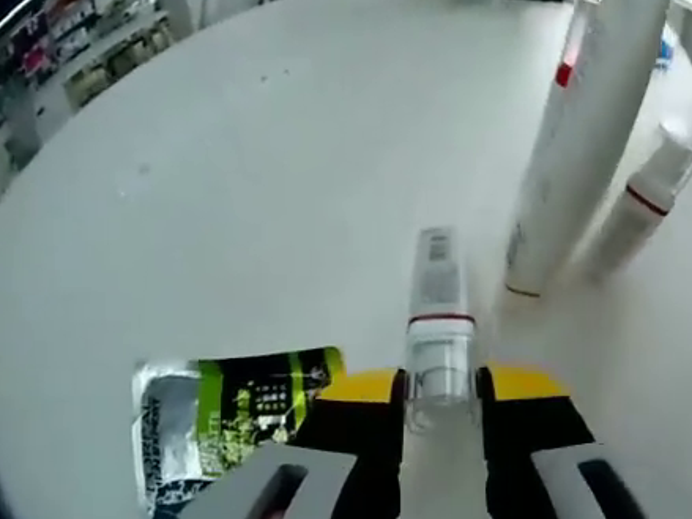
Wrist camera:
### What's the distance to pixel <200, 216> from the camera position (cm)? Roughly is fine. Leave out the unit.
27

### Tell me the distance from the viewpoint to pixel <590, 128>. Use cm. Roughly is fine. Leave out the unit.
7

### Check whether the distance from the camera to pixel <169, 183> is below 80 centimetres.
Yes.

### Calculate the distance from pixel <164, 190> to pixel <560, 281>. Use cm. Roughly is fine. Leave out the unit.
36

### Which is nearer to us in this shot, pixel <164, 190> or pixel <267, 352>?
pixel <267, 352>

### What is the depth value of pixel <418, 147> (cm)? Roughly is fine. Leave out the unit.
28

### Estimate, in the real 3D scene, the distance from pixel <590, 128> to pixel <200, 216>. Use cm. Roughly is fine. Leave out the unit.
28

